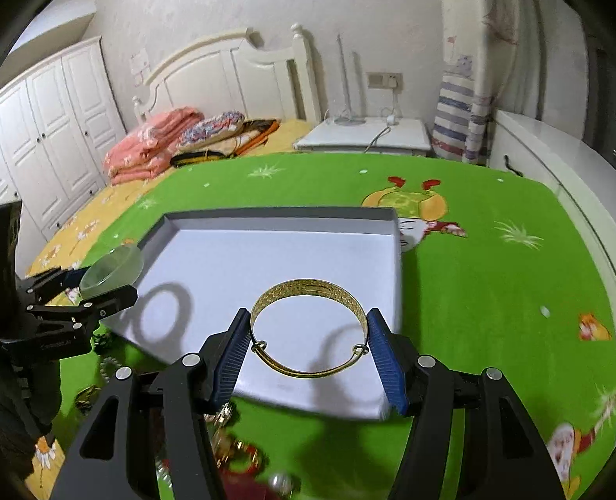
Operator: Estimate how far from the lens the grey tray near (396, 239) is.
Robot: 19.6 cm
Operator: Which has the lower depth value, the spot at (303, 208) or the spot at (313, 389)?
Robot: the spot at (313, 389)
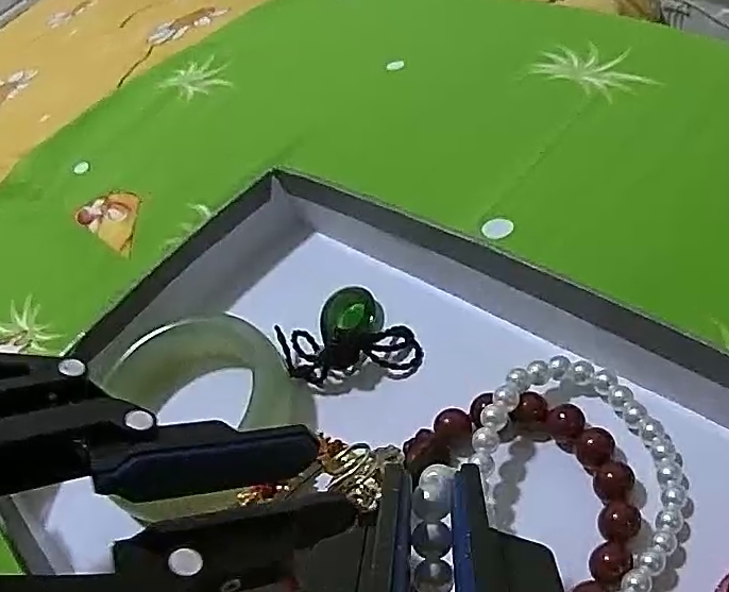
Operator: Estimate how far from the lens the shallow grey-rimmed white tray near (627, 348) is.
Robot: 18.3 cm
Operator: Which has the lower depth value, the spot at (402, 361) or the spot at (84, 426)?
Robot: the spot at (84, 426)
